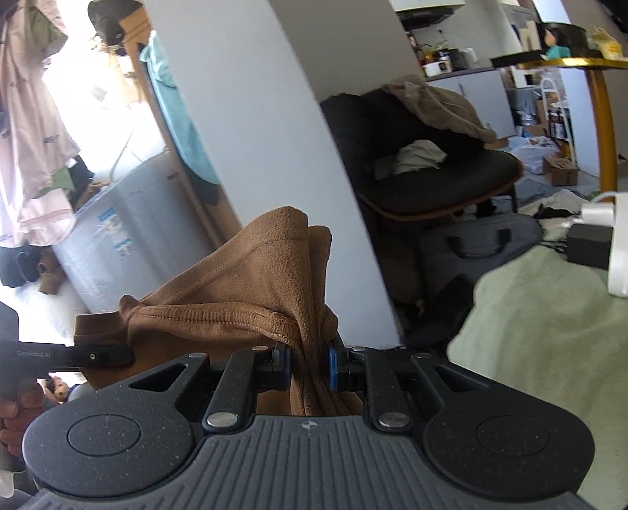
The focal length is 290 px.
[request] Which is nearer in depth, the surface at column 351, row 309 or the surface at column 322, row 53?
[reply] the surface at column 351, row 309
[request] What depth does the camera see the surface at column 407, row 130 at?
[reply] ~38.4 in
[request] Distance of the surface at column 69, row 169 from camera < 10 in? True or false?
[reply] false
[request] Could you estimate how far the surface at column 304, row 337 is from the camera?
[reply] ~4.6 in
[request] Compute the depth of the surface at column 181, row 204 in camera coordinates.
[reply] ~38.3 in
